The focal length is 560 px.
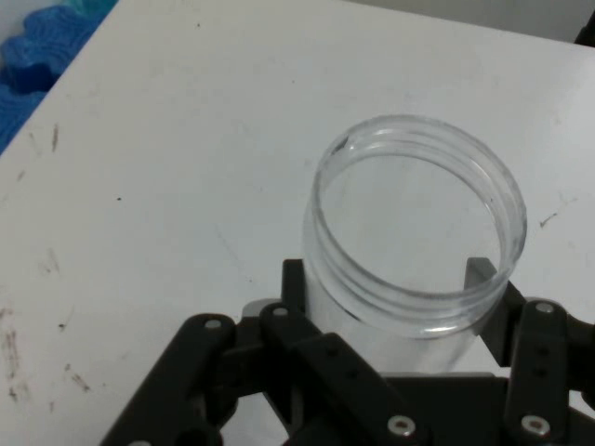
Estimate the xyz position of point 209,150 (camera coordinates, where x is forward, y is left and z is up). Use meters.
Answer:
(0.494, 0.078, 0.063)

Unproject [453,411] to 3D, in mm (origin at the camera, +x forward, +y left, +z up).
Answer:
(110, -30, -37)

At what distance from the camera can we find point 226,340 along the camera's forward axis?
0.14 meters

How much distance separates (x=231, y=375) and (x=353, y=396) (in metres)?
0.04

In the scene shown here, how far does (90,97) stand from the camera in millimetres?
528

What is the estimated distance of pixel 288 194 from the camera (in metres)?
0.47

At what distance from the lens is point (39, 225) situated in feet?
1.44

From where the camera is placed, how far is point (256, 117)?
522mm

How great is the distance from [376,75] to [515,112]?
138 millimetres

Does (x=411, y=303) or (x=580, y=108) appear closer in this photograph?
(x=411, y=303)

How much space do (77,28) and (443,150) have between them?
61.1 centimetres

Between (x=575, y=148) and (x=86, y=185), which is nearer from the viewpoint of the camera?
(x=86, y=185)

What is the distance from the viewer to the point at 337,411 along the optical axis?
0.341ft

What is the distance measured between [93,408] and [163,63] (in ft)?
1.13

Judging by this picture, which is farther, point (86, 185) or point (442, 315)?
point (86, 185)

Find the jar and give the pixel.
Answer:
[415,251]

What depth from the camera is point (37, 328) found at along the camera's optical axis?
0.39 m

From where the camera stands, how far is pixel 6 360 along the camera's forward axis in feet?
1.22
